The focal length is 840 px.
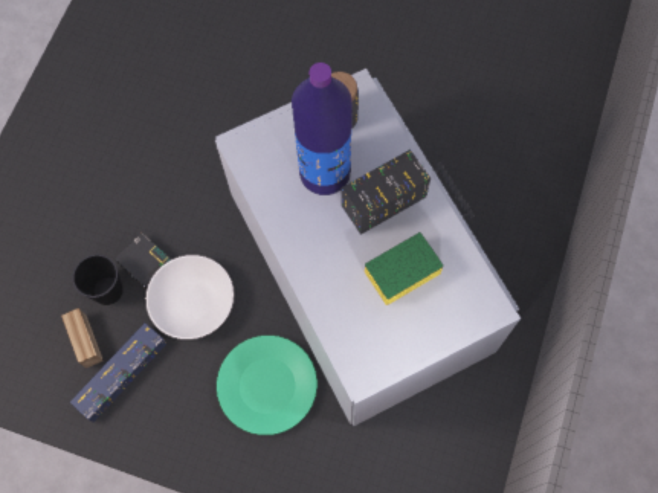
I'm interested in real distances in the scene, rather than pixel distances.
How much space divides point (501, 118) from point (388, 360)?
2.158ft

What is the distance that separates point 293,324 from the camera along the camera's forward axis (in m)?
1.574

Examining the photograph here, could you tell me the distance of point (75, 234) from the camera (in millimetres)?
1646

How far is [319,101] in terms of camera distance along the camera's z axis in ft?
3.836

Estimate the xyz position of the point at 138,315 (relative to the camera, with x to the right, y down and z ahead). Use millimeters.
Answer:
(-363, 131, 1585)

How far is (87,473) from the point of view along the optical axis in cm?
237.0

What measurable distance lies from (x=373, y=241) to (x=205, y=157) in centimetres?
48.6

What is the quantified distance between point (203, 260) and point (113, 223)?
21.5cm

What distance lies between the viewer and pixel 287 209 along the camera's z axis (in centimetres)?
140.8

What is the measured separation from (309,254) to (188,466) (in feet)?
1.476

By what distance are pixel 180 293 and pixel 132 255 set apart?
0.119m

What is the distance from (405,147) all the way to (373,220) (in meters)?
0.166

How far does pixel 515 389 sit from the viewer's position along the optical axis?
1.523 metres

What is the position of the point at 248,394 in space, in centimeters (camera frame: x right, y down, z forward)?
(-14.8, 27.1, 152.4)

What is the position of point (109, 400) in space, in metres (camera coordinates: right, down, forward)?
(-0.398, 0.279, 1.507)

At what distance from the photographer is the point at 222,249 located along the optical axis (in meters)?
1.630

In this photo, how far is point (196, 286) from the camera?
1600 millimetres

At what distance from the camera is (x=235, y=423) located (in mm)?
1491
